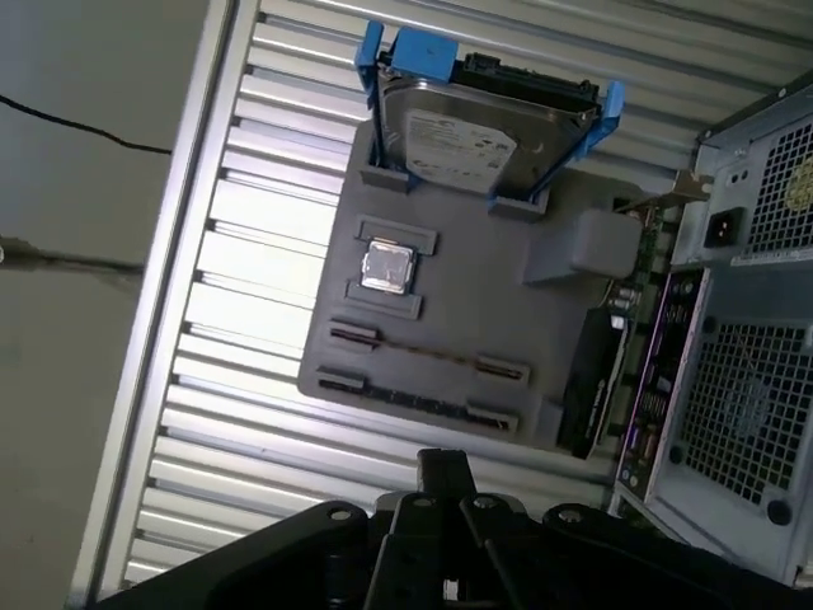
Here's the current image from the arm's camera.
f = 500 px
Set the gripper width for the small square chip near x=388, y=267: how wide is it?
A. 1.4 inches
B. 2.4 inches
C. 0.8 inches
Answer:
A. 1.4 inches
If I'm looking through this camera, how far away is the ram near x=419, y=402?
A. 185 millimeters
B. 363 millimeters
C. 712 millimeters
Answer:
B. 363 millimeters
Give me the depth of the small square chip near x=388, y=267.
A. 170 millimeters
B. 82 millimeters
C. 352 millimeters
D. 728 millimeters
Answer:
C. 352 millimeters
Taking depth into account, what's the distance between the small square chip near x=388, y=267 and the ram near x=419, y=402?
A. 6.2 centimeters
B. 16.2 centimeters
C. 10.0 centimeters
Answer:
C. 10.0 centimeters
